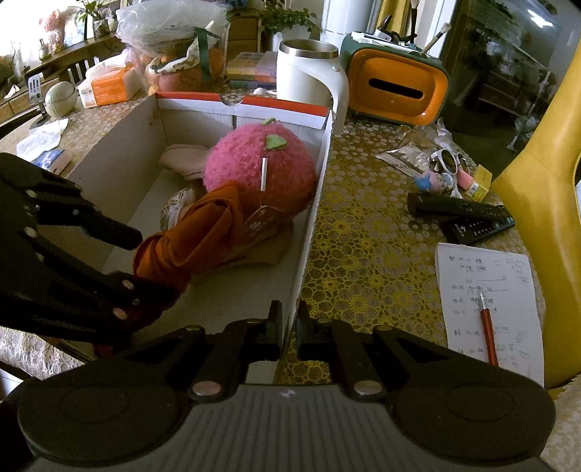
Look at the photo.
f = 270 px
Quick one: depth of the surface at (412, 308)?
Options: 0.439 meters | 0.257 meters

0.257 meters

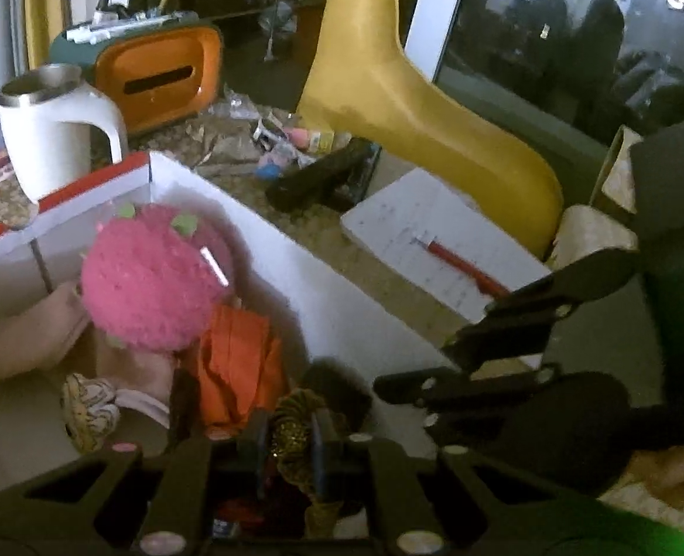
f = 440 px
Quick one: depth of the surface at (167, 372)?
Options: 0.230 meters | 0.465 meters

0.230 meters

